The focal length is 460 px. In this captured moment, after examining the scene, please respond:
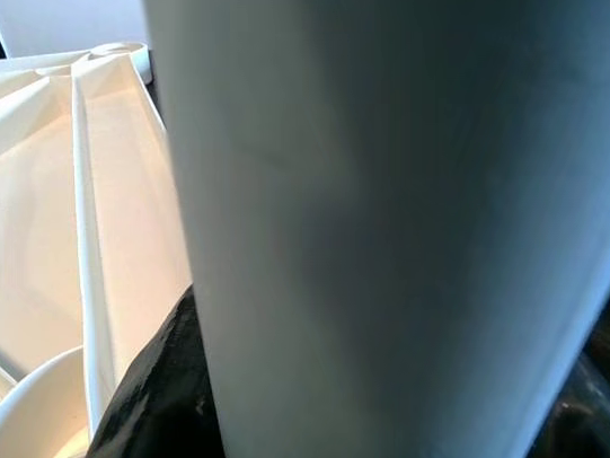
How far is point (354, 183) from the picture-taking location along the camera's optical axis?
0.048 metres

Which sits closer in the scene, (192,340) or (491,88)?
(491,88)

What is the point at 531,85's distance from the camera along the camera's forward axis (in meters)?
0.044

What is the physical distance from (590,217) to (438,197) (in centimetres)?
2.2

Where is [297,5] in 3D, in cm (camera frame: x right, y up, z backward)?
(-0.1, 2.3, -4.6)

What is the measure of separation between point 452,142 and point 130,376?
0.172 feet

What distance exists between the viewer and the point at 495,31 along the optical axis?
0.140 feet

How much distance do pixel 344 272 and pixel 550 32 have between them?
3.2 cm

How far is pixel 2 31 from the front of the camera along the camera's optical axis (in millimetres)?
500

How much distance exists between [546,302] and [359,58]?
37 millimetres

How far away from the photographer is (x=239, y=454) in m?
0.060

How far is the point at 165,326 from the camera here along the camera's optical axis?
7.0 cm

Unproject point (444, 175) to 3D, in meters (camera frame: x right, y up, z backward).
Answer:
(0.014, 0.005, -0.047)

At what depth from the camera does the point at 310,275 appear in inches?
2.06

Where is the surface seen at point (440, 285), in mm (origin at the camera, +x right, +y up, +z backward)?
(15, -6, -50)

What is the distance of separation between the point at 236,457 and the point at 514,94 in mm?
56

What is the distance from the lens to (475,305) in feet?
0.170

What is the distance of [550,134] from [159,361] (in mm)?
56

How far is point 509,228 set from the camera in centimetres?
4.9
